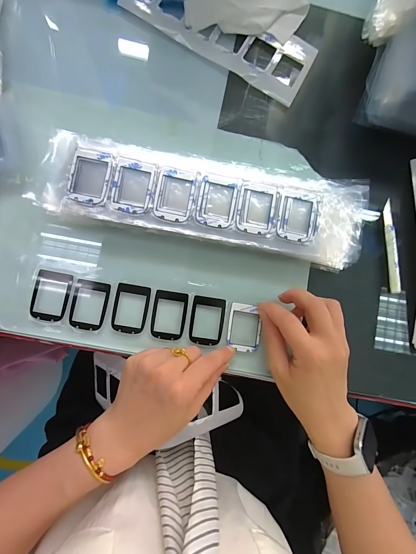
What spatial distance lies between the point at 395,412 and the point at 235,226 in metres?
0.647

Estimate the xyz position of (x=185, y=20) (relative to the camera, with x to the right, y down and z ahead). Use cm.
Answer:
(-2.7, -30.6, 33.7)

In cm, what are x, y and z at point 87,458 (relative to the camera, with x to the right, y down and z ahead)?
(-10.4, 15.7, 23.8)

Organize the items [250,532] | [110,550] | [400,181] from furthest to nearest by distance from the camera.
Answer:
[400,181] > [250,532] > [110,550]

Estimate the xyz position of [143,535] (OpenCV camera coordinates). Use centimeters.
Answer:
(-4.9, 19.5, 20.8)

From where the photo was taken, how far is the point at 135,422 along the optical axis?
244mm

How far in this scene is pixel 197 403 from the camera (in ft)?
0.858

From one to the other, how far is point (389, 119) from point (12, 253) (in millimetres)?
453

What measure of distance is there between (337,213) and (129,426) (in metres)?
0.283

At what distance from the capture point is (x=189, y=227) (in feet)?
0.887

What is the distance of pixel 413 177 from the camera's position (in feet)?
1.108

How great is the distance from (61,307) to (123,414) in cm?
12.7

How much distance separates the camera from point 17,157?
28.9cm

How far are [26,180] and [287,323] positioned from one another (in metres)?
0.310

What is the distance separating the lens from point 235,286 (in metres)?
0.308

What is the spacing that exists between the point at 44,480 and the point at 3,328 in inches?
5.96

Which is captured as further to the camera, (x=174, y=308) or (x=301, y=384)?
(x=174, y=308)

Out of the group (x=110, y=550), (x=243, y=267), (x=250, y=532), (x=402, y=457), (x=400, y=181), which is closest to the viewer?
(x=110, y=550)

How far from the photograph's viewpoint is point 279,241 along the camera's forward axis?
0.280m

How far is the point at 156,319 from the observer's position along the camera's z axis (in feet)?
0.980

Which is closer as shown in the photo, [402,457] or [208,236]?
[208,236]

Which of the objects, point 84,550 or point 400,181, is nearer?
point 84,550

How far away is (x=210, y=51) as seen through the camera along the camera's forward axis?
1.119 ft
